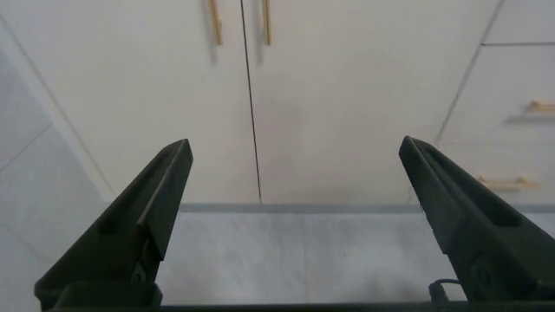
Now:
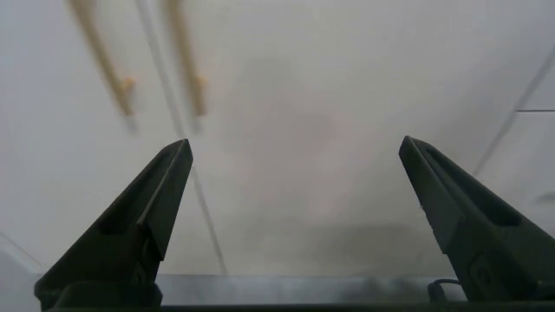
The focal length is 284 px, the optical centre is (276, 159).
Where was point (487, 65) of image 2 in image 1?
[459, 9]
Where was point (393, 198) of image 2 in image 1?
[397, 121]
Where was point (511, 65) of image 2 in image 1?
[474, 10]
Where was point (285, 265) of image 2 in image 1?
[310, 192]
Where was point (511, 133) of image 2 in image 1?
[478, 63]
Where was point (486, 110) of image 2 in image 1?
[460, 44]
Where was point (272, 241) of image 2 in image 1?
[303, 165]
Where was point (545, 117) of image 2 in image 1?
[499, 50]
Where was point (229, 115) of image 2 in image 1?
[288, 47]
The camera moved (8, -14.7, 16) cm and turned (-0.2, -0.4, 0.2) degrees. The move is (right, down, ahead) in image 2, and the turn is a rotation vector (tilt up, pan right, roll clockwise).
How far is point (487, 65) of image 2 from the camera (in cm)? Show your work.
Same point in image 1: (459, 9)
Lens distortion: small
Without the rotation = (459, 9) rotated by (0.2, 0.4, -0.2) degrees = (462, 6)
Shift in y = 6 - 65 = -59 px
Pixels from centre = 6 - 159 = -153 px
Depth = (focal length * move down - pixels from centre * move ahead) / shift = (284 * (-14.7) - (-153) * 16) / (-59) = (-4174.8 - (-2448)) / (-59) = -1726.8 / (-59) = 29.3 cm
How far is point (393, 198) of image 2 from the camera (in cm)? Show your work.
Same point in image 1: (397, 121)
Lens distortion: small
Without the rotation = (397, 121) rotated by (0.2, 0.4, -0.2) degrees = (399, 119)
Shift in y = 119 - 198 = -79 px
Pixels from centre = 119 - 159 = -40 px
Depth = (focal length * move down - pixels from centre * move ahead) / shift = (284 * (-14.7) - (-40) * 16) / (-79) = (-4174.8 - (-640)) / (-79) = -3534.8 / (-79) = 44.7 cm
